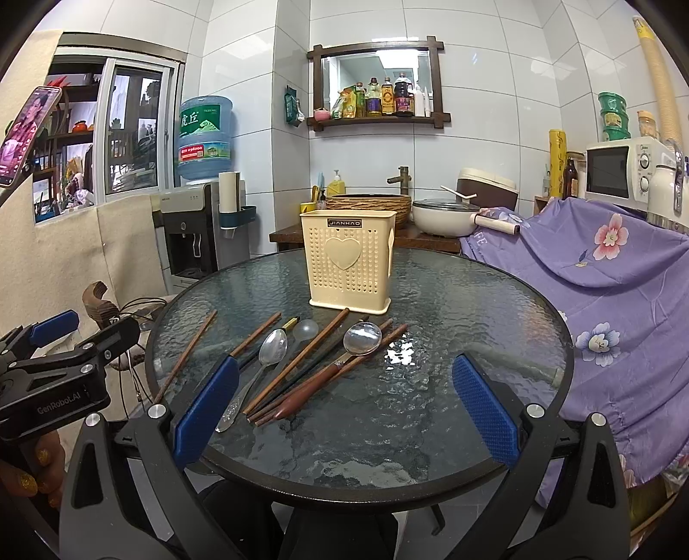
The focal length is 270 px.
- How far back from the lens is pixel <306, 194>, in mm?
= 1440
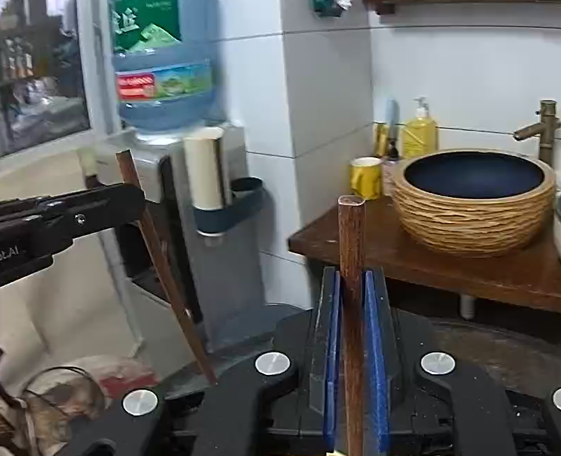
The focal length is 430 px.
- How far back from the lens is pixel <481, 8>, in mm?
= 942
